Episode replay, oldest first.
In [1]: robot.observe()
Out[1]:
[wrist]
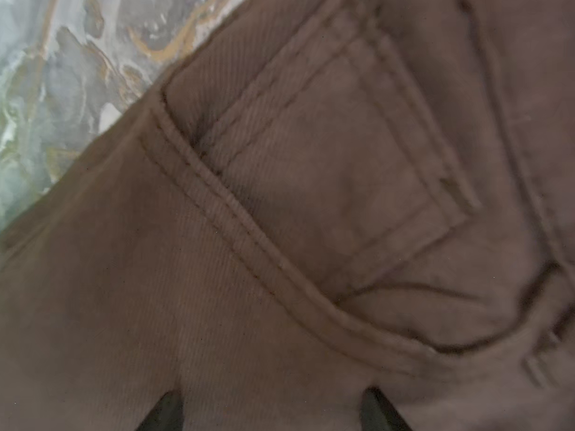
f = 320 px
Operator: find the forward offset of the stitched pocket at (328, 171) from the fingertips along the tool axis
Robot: 2.3 cm from the fingertips.
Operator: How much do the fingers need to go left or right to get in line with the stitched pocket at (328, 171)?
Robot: 1.7 cm to the right or so.
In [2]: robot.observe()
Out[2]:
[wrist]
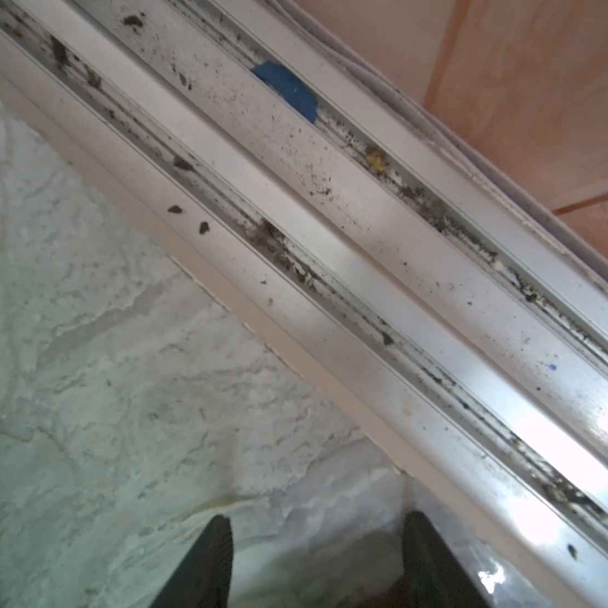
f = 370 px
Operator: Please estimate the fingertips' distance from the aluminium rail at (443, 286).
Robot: The aluminium rail at (443, 286) is 8.6 cm away.
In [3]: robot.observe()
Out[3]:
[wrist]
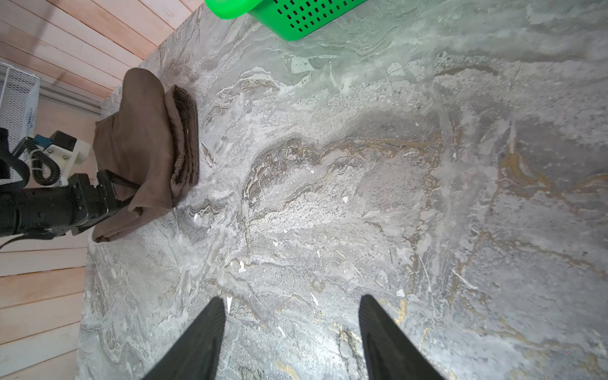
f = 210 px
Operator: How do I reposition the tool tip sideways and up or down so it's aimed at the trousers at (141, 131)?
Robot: 24.4 cm to the left and 0.3 cm up in the gripper's frame.
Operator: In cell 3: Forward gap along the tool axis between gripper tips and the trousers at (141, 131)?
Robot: 29.9 cm ahead.
